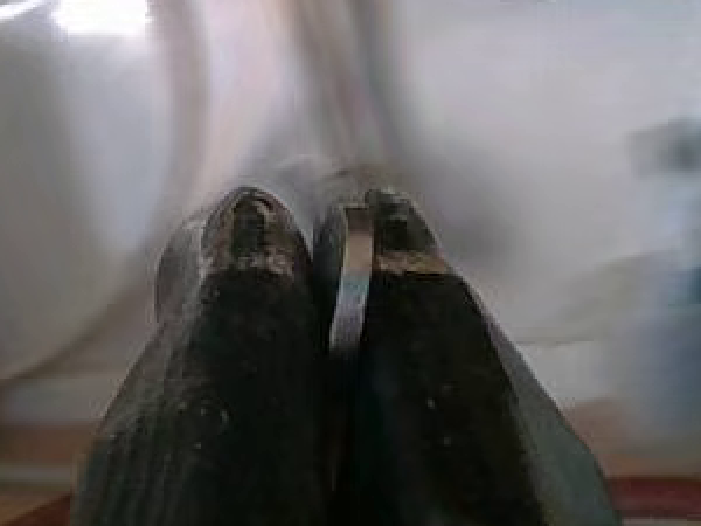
How far away does point 24,45 sit from the point where this was shot?
1. 0.519 metres 2. 0.254 metres
Answer: 1. 0.519 metres
For my depth test, please say which of point 435,204 and point 92,316 is the farther object.
1. point 435,204 2. point 92,316
Answer: 2. point 92,316
Of point 108,190 and point 601,312, which has the smaller depth?
1. point 108,190 2. point 601,312
Answer: 2. point 601,312
Tell me the distance between the camera and point 330,101.
1. 0.454 metres 2. 0.867 metres
Answer: 1. 0.454 metres
Guess how far point 234,87 is from the lens.
1. 0.490 metres 2. 0.699 metres
Answer: 1. 0.490 metres
